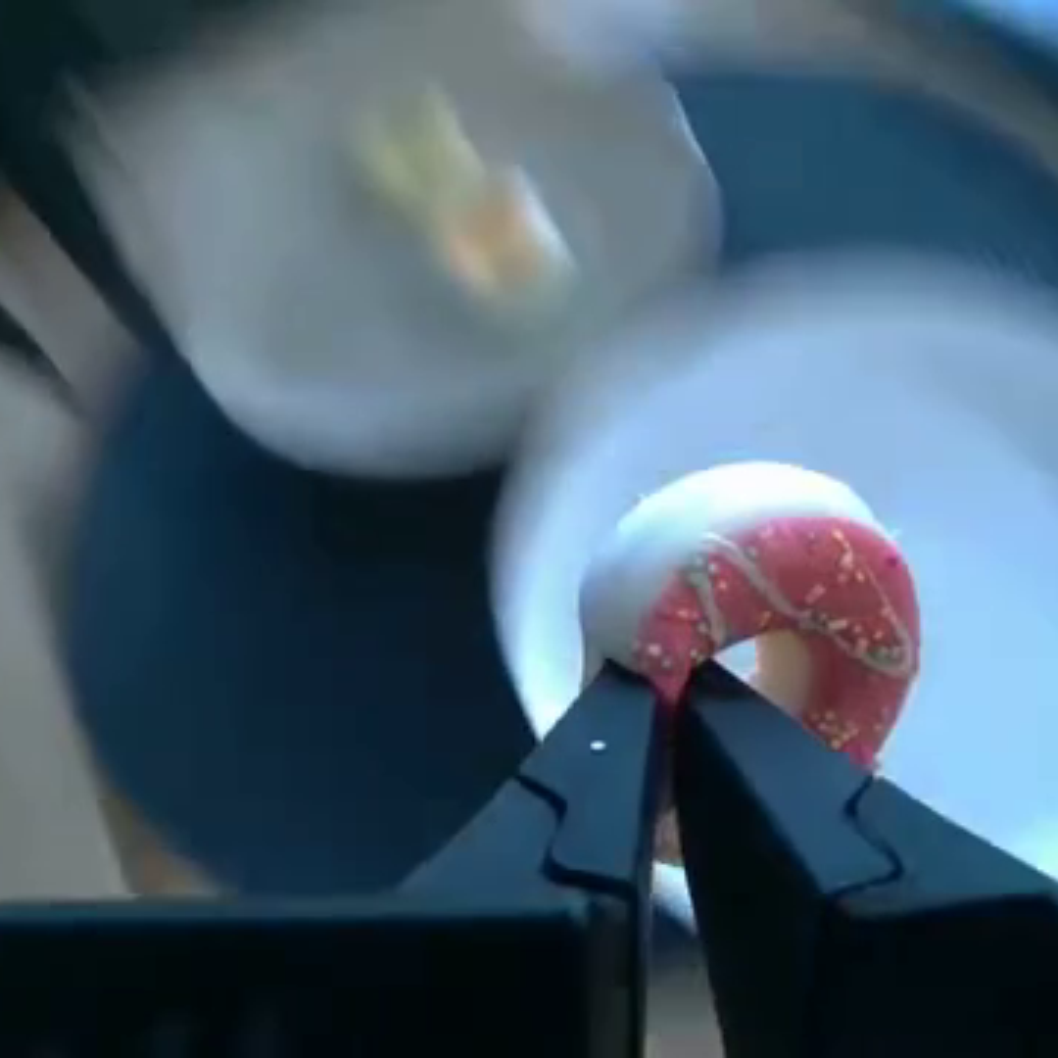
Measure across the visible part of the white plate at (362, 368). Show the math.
Physical size ~ 18.9 cm
Opposite edges: (221, 402), (579, 65)
Size in the image = sqrt((579 - 221)**2 + (402 - 65)**2) = 492 px
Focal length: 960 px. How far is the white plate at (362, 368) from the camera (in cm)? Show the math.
Distance = focal length * physical size / size in the image = 960 * 18.9 / 492 = 36.9 cm
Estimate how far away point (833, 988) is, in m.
0.06
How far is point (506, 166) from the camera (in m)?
0.38
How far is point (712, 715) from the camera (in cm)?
8.8
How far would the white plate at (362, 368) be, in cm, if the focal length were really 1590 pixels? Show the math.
Distance = focal length * physical size / size in the image = 1590 * 18.9 / 492 = 61.1 cm
